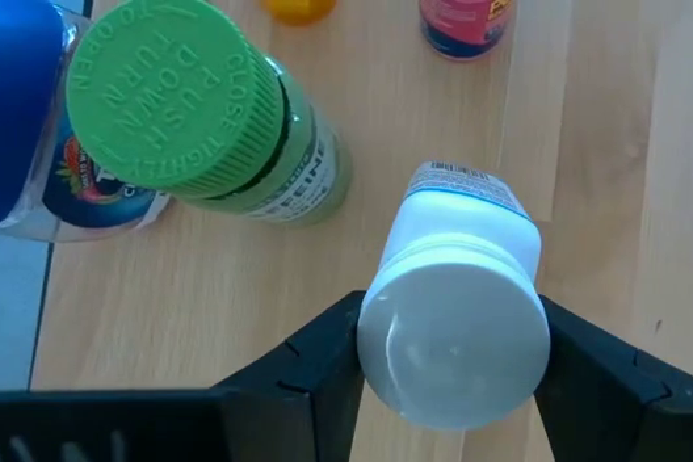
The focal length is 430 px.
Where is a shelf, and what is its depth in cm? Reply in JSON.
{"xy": [586, 118], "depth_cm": 23.5}
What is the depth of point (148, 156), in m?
0.10
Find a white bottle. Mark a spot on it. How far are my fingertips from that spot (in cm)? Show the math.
Where the fingertips would meet: at (450, 314), depth ≈ 11.0 cm
White bottle: at (454, 315), depth ≈ 8.5 cm
Ahead = object depth − fingertip depth = 8.5 − 11.0 = -2.5 cm
Right of the fingertips ≈ -0.1 cm
Down from the fingertips ≈ -0.4 cm
Distance = √(ahead² + right² + down²) = √((-2.5)² + (-0.1)² + (-0.4)²) = 2.5 cm
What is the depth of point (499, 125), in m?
0.19
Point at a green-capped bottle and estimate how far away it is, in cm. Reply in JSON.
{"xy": [185, 112], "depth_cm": 10.0}
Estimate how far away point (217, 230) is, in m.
0.20
